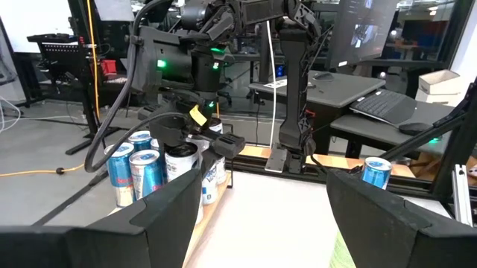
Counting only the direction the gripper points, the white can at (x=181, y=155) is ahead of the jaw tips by 0.28 m.
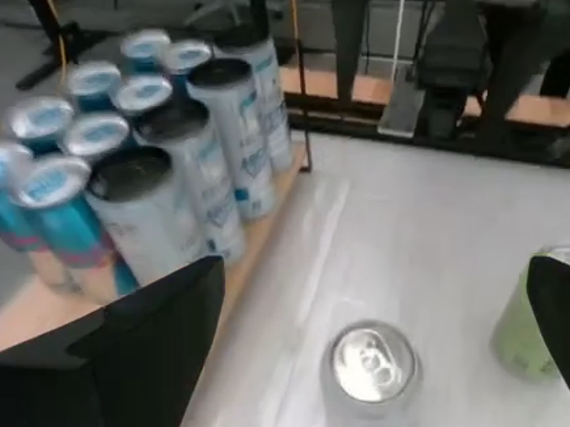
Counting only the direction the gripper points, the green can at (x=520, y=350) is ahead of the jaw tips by 0.18 m.
